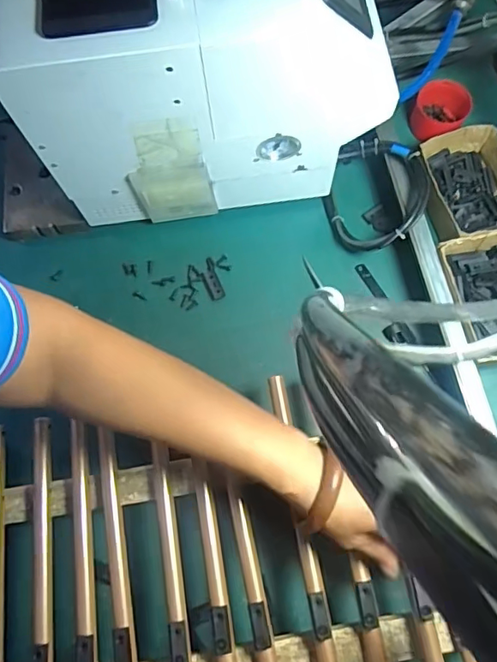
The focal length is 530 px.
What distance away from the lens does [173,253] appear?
2.159 feet

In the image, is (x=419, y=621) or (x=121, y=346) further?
(x=419, y=621)

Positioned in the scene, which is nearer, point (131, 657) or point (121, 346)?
point (121, 346)

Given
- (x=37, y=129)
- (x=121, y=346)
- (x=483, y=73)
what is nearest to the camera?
(x=121, y=346)

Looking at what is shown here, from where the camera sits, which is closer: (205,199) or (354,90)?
(354,90)

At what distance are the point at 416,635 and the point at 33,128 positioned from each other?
0.557m

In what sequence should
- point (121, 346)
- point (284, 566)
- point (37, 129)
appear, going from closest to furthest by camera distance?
point (121, 346), point (37, 129), point (284, 566)

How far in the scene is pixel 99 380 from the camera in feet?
1.305

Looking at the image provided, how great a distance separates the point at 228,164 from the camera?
1.842 feet

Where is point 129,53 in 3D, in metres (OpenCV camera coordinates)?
(-0.092, -0.214, 0.391)

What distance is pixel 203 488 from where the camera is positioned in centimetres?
54.1

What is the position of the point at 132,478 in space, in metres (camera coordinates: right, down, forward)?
(-0.115, 0.142, 0.540)

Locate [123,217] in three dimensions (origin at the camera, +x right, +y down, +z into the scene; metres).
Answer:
(-0.156, -0.143, 0.651)

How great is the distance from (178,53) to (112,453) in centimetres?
38.0

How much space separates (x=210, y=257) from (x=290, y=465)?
0.981 feet

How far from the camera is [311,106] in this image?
49.0cm

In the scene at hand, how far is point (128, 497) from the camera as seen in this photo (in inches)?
21.04

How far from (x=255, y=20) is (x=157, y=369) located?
285mm

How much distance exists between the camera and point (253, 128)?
50.3 centimetres

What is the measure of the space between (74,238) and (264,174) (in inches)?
10.26

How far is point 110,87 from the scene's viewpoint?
42.3 cm

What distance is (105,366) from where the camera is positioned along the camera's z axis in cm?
39.7

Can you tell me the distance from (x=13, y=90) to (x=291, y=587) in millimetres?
533
